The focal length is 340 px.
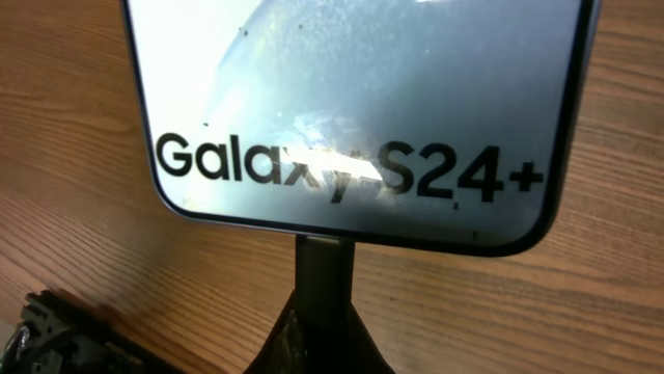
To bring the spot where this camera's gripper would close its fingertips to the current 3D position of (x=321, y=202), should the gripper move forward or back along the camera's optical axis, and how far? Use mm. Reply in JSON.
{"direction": "back", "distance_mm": 35}

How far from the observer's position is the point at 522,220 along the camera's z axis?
0.176ft

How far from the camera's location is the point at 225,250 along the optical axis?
30.4 centimetres

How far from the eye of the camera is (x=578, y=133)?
22.3cm

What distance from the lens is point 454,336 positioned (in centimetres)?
23.8

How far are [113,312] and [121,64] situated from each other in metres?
0.262

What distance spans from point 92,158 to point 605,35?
0.472 m

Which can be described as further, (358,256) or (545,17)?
(358,256)

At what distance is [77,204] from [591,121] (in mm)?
482

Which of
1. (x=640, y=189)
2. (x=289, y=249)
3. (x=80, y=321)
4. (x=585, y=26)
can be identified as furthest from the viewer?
(x=80, y=321)

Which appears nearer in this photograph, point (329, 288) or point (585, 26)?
point (585, 26)

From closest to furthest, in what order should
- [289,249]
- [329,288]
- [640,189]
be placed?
1. [329,288]
2. [640,189]
3. [289,249]

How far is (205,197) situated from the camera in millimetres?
65

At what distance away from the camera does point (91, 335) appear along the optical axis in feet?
1.052

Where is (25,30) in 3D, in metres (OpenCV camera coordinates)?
(-0.383, -0.195, 0.421)

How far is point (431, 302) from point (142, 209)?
28.6 centimetres

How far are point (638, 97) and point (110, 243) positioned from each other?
46.4cm

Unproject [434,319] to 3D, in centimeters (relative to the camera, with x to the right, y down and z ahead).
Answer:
(7.6, 9.7, 24.3)

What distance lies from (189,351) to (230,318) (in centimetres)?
5.7

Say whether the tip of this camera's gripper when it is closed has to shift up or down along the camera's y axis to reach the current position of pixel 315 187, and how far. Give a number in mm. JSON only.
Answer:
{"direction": "up", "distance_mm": 34}

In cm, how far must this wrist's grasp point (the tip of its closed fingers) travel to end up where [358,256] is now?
17.2

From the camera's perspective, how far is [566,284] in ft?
0.718

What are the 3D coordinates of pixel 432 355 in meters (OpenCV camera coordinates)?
(0.074, 0.123, 0.242)

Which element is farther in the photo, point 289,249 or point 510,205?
point 289,249

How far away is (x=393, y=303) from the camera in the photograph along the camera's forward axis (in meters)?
0.253

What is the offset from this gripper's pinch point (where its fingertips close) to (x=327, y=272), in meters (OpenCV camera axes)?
(0.000, -0.017, -0.025)

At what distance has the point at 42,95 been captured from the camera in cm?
40.2
